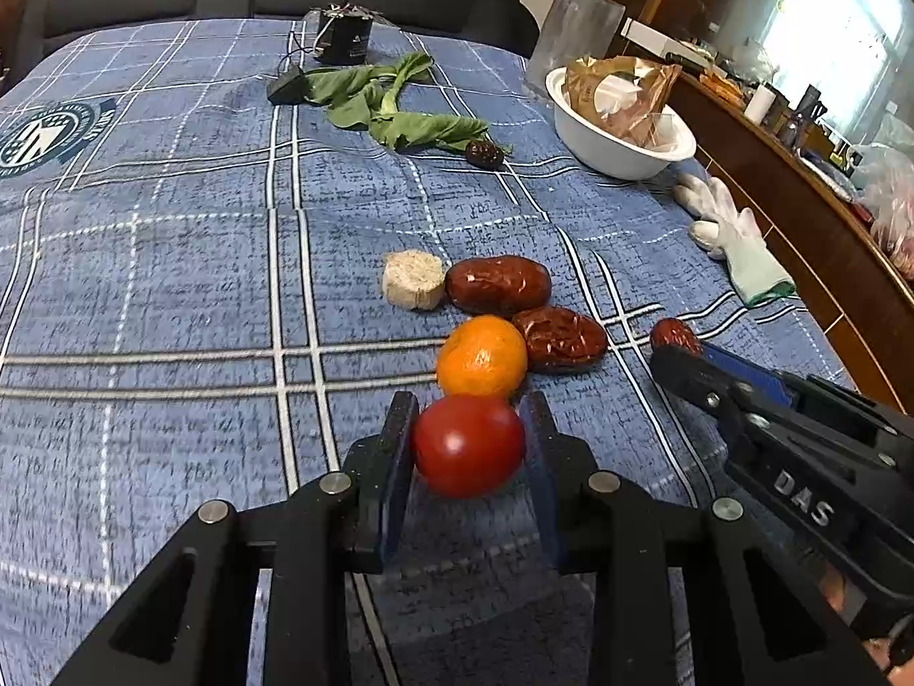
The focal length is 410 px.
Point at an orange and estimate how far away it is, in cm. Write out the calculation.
Position in the image: (484, 354)
Opposite edges: (439, 353), (527, 358)
Size in the image = √((527 − 439)² + (358 − 353)²) = 88 px
Actual size ≈ 3.1 cm
Distance from the camera = focal length × actual size ÷ size in the image = 410 × 3.1 ÷ 88 = 14.4 cm
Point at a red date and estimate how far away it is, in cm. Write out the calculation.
Position in the image: (566, 341)
Opposite edges: (559, 307), (559, 372)
Size in the image = 372 − 307 = 65 px
Actual size ≈ 2.7 cm
Distance from the camera = focal length × actual size ÷ size in the image = 410 × 2.7 ÷ 65 = 17.0 cm
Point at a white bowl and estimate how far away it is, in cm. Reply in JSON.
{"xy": [600, 150], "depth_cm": 31.1}
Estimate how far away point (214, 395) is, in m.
0.126
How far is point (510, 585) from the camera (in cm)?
11.1
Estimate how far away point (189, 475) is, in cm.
10.3
